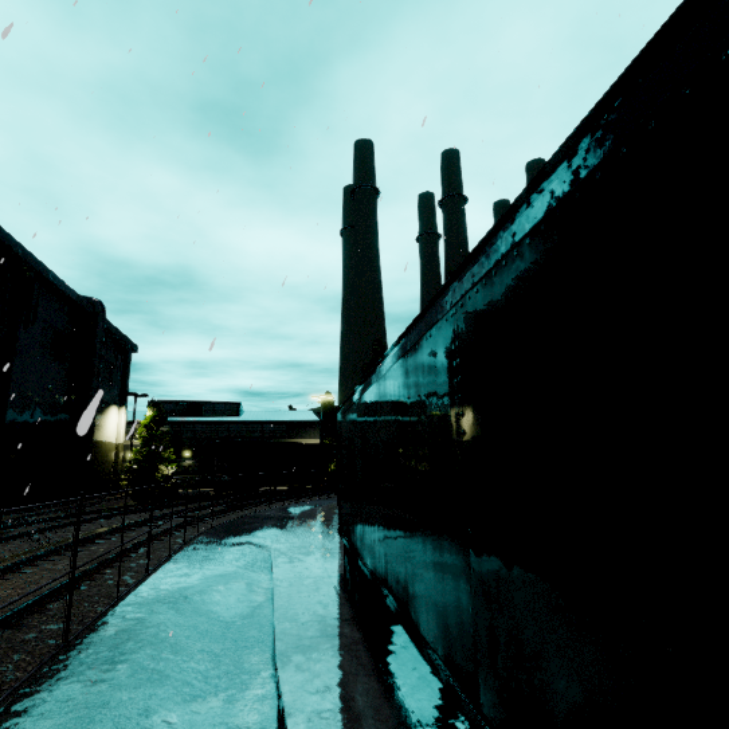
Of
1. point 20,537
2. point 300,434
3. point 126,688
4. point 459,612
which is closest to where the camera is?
point 459,612

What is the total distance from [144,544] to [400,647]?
1032cm

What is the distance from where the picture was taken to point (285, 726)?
13.6 ft

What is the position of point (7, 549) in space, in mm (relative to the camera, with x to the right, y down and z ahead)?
(-11189, 5854, 12870)

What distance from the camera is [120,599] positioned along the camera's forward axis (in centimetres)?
810

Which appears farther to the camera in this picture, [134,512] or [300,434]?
[300,434]

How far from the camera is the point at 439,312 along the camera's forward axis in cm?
328

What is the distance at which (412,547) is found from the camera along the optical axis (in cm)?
389

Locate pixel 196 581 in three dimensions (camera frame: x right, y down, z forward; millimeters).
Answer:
(-3840, 5008, 9525)

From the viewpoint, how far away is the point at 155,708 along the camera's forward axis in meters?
4.80

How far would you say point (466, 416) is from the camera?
2772mm

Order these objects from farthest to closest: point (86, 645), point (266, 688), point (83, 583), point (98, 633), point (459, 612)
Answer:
1. point (83, 583)
2. point (98, 633)
3. point (86, 645)
4. point (266, 688)
5. point (459, 612)

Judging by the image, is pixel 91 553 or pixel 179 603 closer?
pixel 179 603

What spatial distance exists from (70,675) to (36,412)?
99.0 feet

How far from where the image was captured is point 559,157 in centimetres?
191

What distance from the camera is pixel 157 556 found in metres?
11.8

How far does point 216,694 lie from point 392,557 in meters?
3.21

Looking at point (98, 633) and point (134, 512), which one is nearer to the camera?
point (98, 633)

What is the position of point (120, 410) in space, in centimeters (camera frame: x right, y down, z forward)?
(-2574, 499, 4413)

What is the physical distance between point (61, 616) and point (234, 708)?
156 inches

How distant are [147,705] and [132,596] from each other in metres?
4.34

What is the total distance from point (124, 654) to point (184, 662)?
839 millimetres

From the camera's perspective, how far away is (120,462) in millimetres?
43287
